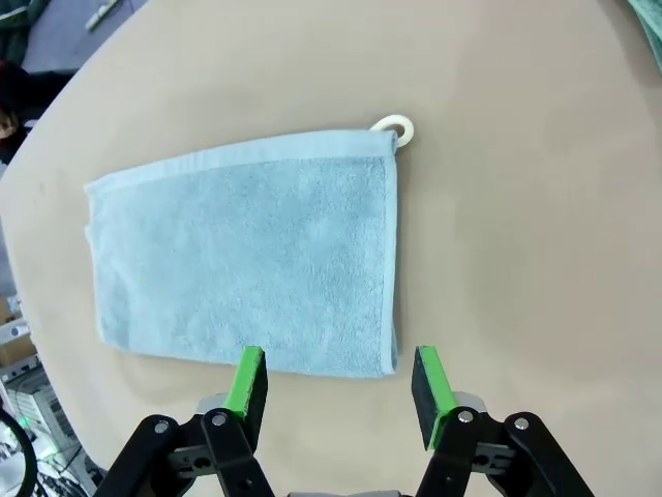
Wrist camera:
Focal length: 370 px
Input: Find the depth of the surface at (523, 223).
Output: Roughly 20.9 cm.
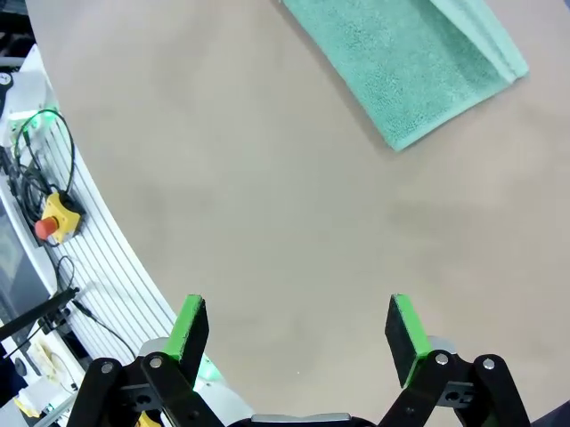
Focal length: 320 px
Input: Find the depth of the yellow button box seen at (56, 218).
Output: Roughly 52.9 cm.
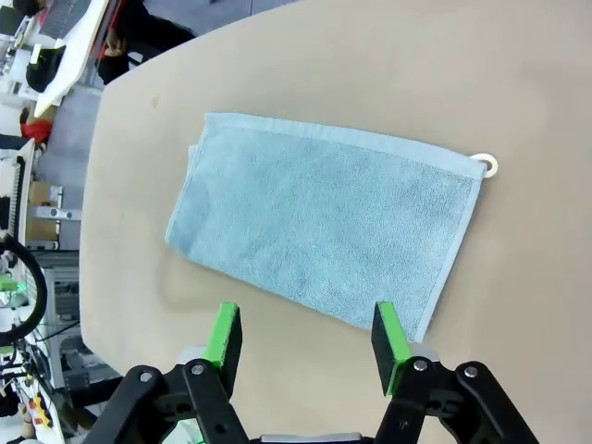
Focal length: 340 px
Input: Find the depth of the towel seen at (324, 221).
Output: Roughly 33.4 cm.
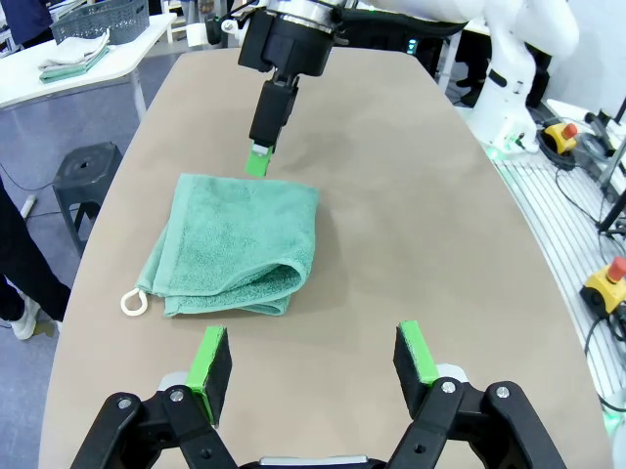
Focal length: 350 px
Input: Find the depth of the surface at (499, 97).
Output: Roughly 70.6 cm.
